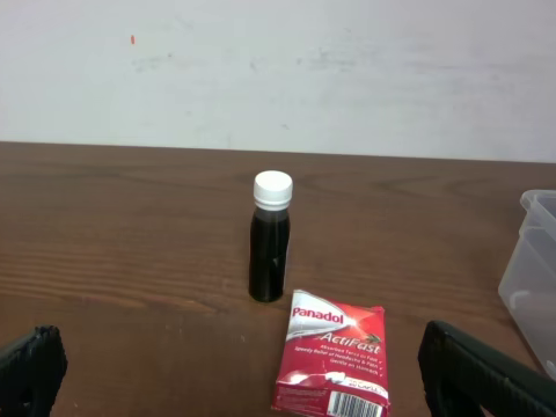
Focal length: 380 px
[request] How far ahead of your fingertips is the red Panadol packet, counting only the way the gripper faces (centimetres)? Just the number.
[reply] 9.1
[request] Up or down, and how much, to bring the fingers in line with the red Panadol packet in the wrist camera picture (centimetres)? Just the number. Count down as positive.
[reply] +12.6
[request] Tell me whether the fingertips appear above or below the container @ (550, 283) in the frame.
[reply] below
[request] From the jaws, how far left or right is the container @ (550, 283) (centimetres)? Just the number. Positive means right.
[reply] +23.6
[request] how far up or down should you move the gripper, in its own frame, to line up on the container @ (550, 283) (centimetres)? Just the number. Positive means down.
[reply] +9.9
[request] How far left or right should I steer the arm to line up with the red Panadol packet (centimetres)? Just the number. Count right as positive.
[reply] +6.2
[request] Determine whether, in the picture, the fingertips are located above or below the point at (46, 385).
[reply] above
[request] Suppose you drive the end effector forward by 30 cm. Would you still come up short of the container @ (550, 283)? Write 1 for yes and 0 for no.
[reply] 0
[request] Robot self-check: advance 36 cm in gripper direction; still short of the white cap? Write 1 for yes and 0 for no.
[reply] 0
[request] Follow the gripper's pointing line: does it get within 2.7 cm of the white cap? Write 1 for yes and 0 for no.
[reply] 0
